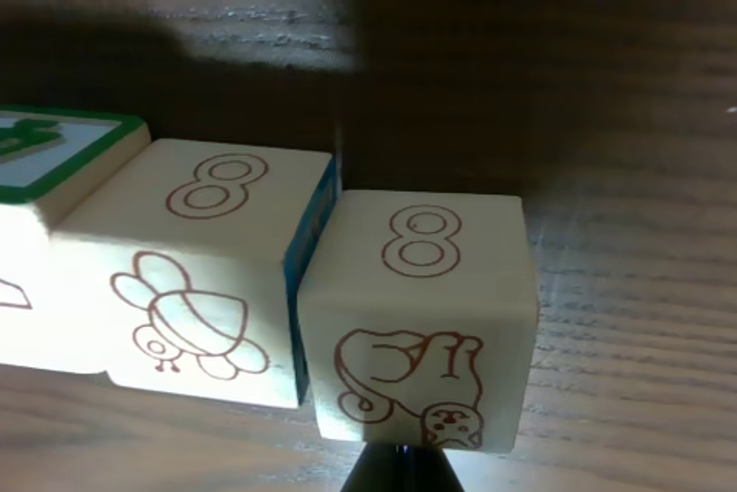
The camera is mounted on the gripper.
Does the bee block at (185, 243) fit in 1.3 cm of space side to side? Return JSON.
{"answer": false}
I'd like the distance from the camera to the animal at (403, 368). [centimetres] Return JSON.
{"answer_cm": 6.7}
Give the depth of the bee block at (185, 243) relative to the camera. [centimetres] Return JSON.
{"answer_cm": 6.1}
